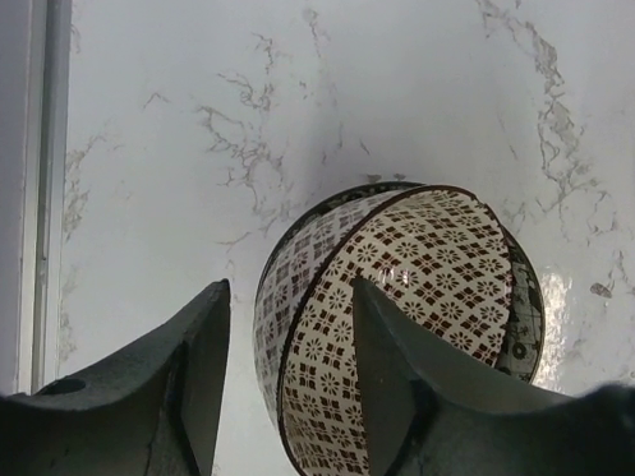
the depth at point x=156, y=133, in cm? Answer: About 27.0 cm.
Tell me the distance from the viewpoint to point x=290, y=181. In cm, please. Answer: 26.4 cm or so.
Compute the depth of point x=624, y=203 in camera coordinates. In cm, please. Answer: It's roughly 24.9 cm from the lens.
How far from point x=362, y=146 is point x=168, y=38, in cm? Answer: approx 12.0 cm
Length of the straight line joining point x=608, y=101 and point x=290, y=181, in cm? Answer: Around 16.1 cm.
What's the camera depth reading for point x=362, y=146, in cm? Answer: The camera is 25.9 cm from point x=362, y=146.
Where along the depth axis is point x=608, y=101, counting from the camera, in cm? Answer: Estimated at 24.6 cm.
